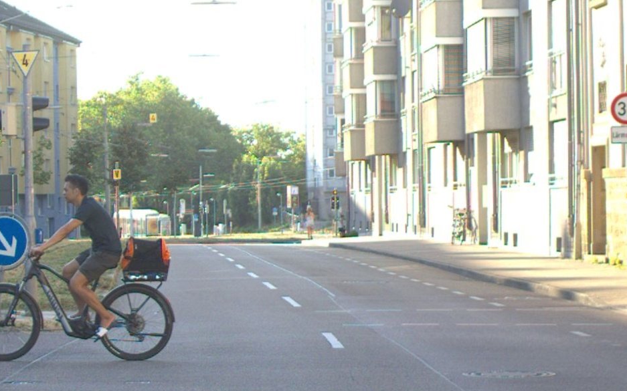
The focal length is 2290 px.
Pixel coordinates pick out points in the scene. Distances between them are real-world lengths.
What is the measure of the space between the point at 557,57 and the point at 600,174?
6.04 m

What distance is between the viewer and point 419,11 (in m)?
79.6

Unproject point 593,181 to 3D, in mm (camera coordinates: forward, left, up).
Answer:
(49072, -5933, 297)

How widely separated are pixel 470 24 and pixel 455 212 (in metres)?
10.1

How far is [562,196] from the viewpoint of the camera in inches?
2102

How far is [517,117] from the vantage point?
5623cm

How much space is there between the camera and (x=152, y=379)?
742 inches

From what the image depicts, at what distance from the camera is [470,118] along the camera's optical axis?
65848mm

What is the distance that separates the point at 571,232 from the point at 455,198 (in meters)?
22.4

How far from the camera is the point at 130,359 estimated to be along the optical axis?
21.3 m

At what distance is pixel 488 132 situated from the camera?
6539 cm

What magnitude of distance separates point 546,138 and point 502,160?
314 inches

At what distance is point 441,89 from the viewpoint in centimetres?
6891

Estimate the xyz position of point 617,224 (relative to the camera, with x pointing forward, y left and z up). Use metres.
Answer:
(47.52, -6.24, -0.60)

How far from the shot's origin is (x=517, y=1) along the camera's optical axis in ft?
185

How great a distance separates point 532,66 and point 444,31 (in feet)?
40.0

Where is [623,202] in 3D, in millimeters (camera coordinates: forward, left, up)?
(47577, -6375, -152)

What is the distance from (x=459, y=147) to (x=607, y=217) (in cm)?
2453
